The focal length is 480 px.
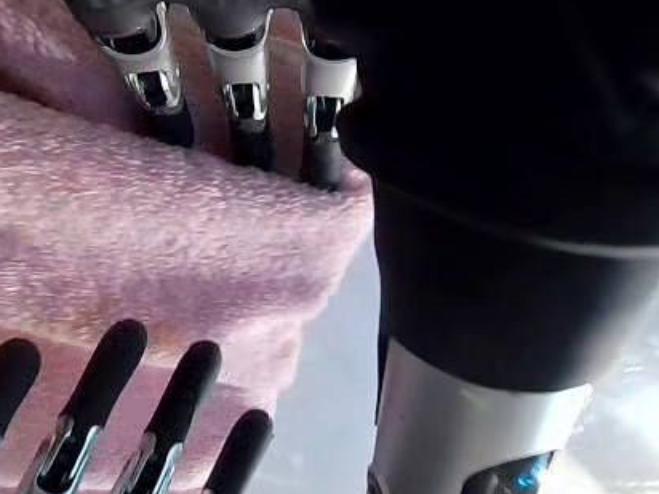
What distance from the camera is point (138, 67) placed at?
121 mm

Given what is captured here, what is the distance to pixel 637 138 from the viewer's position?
53 millimetres

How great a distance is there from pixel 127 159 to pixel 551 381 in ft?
0.39

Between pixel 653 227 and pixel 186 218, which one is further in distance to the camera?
pixel 186 218

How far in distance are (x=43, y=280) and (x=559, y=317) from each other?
14.7 centimetres

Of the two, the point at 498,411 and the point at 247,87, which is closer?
the point at 498,411

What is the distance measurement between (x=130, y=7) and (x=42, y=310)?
0.10 metres

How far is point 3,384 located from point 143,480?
4.8 cm

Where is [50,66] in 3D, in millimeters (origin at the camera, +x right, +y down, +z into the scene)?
(-73, -47, 125)

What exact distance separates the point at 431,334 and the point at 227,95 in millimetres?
89

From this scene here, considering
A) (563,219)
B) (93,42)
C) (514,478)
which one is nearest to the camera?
(563,219)

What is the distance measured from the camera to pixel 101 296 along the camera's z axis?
156 millimetres

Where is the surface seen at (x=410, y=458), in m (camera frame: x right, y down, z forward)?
(0.015, 0.039, 0.090)

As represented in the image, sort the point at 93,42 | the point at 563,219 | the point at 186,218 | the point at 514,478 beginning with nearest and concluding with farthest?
the point at 563,219 → the point at 514,478 → the point at 93,42 → the point at 186,218

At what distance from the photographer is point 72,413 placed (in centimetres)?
14.1

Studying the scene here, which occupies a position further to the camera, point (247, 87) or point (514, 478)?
point (247, 87)

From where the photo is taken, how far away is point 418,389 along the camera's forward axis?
0.09m

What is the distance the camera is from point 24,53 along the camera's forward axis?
12.2 cm

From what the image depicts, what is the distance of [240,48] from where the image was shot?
11.4cm

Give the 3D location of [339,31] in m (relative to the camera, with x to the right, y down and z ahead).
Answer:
(0.001, -0.032, 0.070)

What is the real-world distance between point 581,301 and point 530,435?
0.02 meters

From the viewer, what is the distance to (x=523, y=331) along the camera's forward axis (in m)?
0.07

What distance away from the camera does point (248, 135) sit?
0.14 m
